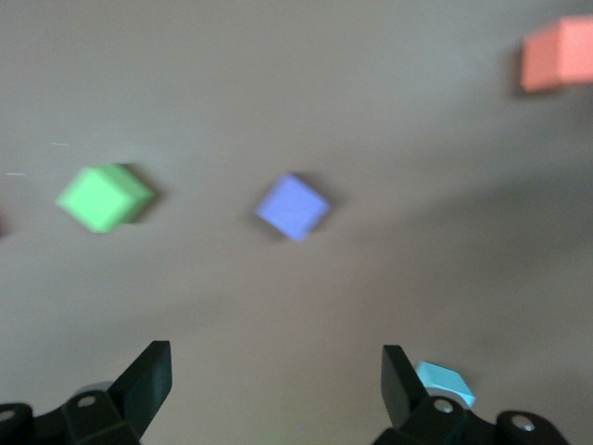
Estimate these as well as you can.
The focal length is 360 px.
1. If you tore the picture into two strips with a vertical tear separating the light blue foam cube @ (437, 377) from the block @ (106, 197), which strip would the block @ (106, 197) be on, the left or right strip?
left
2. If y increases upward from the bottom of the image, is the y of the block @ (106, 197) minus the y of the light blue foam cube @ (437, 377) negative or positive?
positive
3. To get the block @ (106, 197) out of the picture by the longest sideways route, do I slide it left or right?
right
